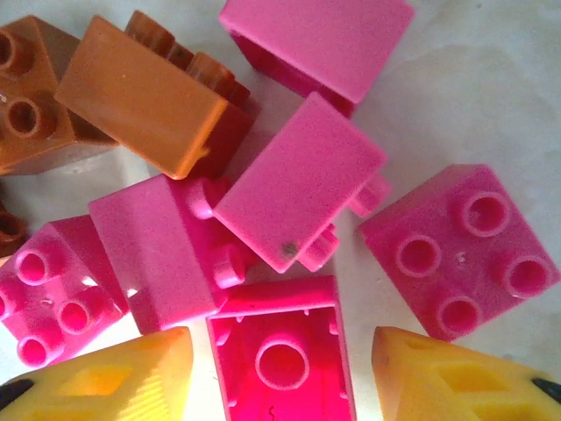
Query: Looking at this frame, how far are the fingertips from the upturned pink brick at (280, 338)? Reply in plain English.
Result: Measured from the fingertips, the upturned pink brick at (280, 338) is 1.3 centimetres away.
